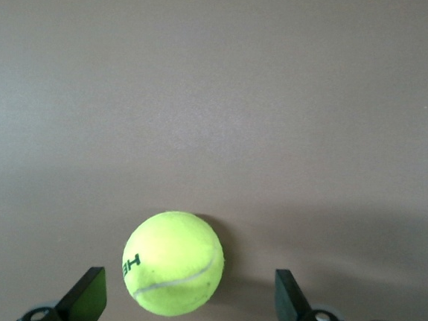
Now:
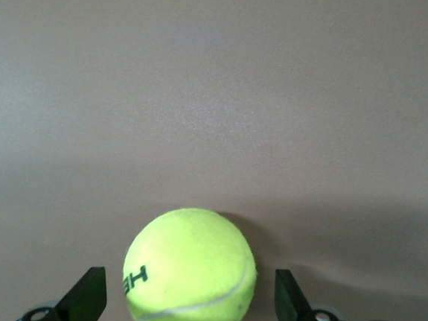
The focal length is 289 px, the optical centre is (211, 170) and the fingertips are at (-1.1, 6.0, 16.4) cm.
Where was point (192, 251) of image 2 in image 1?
[172, 242]
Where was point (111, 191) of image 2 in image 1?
[110, 196]
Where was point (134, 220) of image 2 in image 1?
[131, 221]
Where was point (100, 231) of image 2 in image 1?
[102, 231]
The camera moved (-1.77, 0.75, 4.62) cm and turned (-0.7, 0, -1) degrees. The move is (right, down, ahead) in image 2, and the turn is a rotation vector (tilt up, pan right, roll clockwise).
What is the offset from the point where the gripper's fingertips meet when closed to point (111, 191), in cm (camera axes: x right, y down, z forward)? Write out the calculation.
Same point in image 1: (110, 196)
Lens distortion: small
Without the rotation = (110, 196) rotated by (0.7, 0, 1) degrees = (110, 191)
Disparity in x = 110 - 111 = -1 px, too small to triangulate
Depth: about 19.5 cm
Right of the camera = (x - centre x) * depth / focal length = (111 - 211) * 19.5 / 289 = -6.7 cm
Down from the camera = (y - centre y) * depth / focal length = (191 - 170) * 19.5 / 289 = 1.4 cm
Offset = (right, down, depth) - fingertips = (-6.7, 1.4, 19.5) - (-1.1, 6.0, 16.4) = (-5.6, -4.6, 3.1) cm
Would the fingertips close on that exact spot? no
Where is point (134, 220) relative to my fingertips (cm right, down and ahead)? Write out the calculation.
Same point in image 1: (131, 221)
Lens distortion: small
Without the rotation = (131, 221) rotated by (0.7, 0, 1) degrees = (130, 216)
Disparity in x = 130 - 134 = -4 px, too small to triangulate
Depth: about 19.1 cm
Right of the camera = (x - centre x) * depth / focal length = (134 - 211) * 19.1 / 289 = -5.1 cm
Down from the camera = (y - centre y) * depth / focal length = (220 - 170) * 19.1 / 289 = 3.3 cm
Offset = (right, down, depth) - fingertips = (-5.1, 3.3, 19.1) - (-1.1, 6.0, 16.4) = (-4.0, -2.7, 2.7) cm
Would the fingertips close on that exact spot? no
